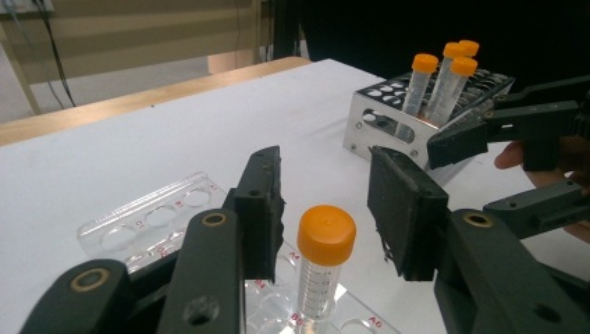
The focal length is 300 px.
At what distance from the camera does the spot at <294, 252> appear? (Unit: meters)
~0.160m.
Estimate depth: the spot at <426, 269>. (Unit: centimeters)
~8.0cm.
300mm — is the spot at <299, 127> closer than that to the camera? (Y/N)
N.
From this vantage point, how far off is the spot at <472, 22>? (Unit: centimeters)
~93.5cm.
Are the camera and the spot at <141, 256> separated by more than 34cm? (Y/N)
N.
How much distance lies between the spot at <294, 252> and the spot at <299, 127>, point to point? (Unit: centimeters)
~27.0cm.
